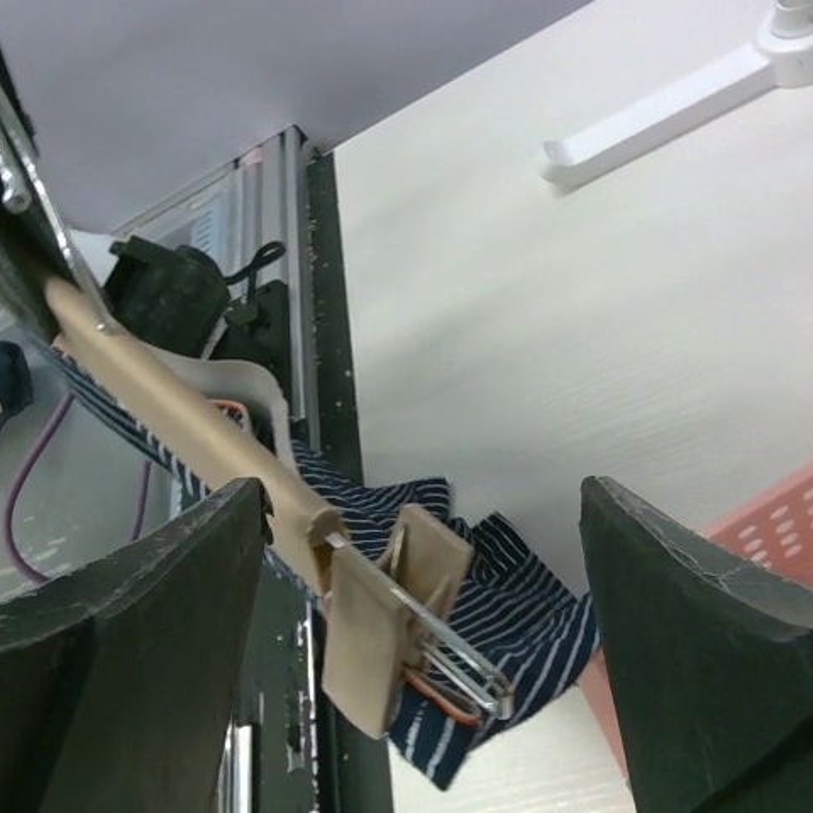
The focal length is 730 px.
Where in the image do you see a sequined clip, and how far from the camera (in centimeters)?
This photo doesn't show any sequined clip.
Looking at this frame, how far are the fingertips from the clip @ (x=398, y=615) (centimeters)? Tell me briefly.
2.5 cm in a straight line.
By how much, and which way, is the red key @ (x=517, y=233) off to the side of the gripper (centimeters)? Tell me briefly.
I'd need a view that shows the red key, and this one doesn't.
